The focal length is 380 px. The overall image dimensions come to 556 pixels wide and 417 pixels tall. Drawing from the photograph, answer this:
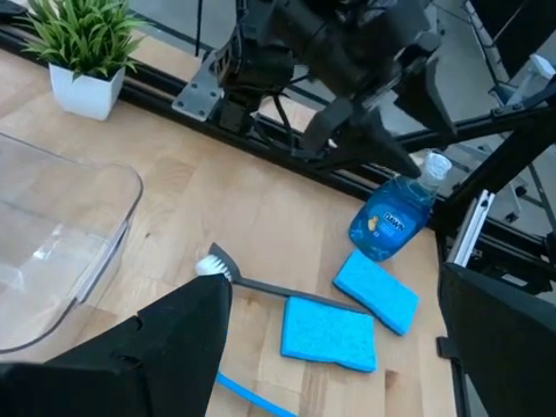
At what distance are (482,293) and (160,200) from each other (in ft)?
1.334

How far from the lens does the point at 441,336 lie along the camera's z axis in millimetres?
451

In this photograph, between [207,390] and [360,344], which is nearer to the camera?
[207,390]

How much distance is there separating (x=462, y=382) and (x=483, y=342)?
1.380 ft

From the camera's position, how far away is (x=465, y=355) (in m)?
0.089

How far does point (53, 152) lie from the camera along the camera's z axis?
0.437 metres

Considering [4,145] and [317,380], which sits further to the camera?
[4,145]

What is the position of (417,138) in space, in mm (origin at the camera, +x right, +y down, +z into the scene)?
(183, -92, 482)

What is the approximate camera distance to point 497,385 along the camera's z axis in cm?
7.8

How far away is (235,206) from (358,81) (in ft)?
0.729

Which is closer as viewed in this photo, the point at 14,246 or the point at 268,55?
the point at 14,246

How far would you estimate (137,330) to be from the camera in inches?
2.77

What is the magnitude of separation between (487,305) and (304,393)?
1.049 feet

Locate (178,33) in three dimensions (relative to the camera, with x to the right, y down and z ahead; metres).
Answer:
(-0.579, -1.031, 2.235)

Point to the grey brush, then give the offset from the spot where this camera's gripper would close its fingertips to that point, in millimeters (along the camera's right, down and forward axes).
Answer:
(260, 282), offset (-34, 58, 292)

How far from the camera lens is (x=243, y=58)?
452 mm

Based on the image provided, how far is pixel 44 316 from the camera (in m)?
0.328

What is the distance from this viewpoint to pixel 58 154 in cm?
43.6
